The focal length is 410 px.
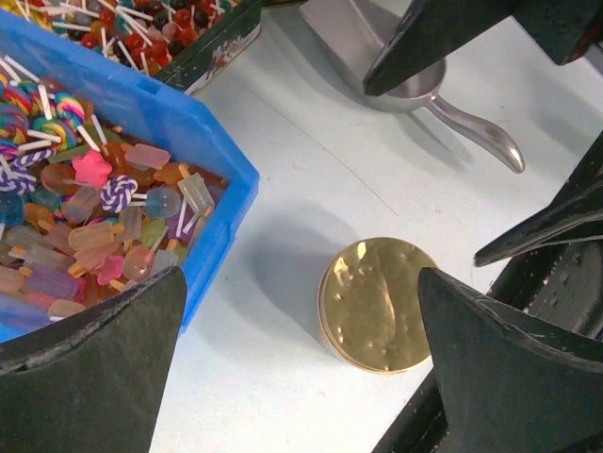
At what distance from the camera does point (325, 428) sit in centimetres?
28.1

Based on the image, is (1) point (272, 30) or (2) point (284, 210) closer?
(2) point (284, 210)

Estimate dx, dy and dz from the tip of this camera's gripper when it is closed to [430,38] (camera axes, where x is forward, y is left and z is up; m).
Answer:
(0.028, -0.058, 0.101)

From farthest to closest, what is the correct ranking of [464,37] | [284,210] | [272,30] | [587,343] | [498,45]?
[498,45]
[272,30]
[284,210]
[464,37]
[587,343]

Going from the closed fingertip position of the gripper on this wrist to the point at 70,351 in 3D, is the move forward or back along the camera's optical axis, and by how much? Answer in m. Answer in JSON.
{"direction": "back", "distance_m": 0.072}

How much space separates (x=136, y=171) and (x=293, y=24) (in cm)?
21.7

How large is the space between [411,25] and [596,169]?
329 millimetres

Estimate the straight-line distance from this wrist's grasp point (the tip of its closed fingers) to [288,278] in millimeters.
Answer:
162

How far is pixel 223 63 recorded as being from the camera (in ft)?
1.162

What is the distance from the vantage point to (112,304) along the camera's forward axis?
0.344 feet

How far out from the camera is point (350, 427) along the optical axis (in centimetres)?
28.3

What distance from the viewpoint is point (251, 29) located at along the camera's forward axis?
13.96 inches

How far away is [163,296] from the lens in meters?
0.128

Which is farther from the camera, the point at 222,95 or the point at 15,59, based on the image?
the point at 222,95

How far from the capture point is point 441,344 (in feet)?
0.404

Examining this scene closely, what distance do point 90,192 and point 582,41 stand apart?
28.1 cm

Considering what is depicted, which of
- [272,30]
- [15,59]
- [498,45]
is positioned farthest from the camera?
[498,45]

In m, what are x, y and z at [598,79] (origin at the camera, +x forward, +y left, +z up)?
(0.410, -0.306, 0.151)

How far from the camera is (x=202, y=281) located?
26.6cm

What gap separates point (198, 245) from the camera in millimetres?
254

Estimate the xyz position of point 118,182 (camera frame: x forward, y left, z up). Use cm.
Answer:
(26.8, 12.1, 2.9)

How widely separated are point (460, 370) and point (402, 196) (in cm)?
24.7

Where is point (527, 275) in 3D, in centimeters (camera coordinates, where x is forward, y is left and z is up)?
(33.9, -19.1, -4.1)

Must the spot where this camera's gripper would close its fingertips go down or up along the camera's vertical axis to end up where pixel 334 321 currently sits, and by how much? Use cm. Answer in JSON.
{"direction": "down", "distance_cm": 3.8}

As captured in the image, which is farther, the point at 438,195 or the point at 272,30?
the point at 272,30

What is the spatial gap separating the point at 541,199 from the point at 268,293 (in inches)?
10.09

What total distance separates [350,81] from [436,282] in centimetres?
27.5
